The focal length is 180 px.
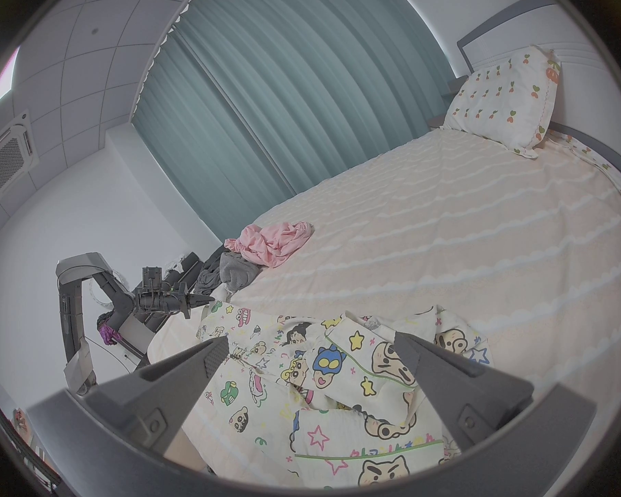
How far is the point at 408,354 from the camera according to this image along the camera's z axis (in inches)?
2.96

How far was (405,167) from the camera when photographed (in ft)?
2.004

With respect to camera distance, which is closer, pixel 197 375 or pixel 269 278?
pixel 197 375

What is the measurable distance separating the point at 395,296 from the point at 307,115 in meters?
1.530

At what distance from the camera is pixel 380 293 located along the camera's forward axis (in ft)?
0.883

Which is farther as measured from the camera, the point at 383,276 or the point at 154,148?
the point at 154,148

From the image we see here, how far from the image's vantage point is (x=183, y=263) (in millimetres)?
2160

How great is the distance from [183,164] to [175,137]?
37.8 cm

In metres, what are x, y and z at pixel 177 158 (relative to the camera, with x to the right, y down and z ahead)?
(-1.734, -1.190, 1.817)

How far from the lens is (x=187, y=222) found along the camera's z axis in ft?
7.436

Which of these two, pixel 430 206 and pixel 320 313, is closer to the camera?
pixel 320 313

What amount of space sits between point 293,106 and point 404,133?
0.909m

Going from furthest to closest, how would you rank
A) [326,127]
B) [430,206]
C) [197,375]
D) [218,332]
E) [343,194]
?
[326,127] → [343,194] → [218,332] → [430,206] → [197,375]

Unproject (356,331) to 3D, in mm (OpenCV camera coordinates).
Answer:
(54, 97, 195)

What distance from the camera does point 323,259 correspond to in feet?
1.452

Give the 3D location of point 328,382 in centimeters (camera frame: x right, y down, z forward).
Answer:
(2.2, 15.9, 17.9)

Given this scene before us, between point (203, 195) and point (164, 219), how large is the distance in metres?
0.700

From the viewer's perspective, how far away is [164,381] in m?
0.039

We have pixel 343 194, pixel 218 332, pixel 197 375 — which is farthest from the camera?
pixel 343 194

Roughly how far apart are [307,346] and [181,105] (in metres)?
2.513

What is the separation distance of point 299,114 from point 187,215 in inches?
82.80

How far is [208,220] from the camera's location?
238.5 cm

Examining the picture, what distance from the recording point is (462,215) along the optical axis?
27.6cm
